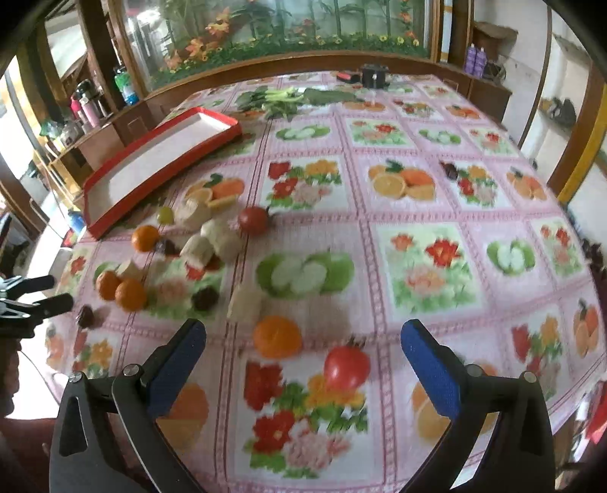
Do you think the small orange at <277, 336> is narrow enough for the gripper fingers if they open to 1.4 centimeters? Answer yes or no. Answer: no
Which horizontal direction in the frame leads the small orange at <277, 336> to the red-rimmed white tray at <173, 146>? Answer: left
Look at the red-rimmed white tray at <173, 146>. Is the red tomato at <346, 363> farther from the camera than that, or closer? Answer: closer
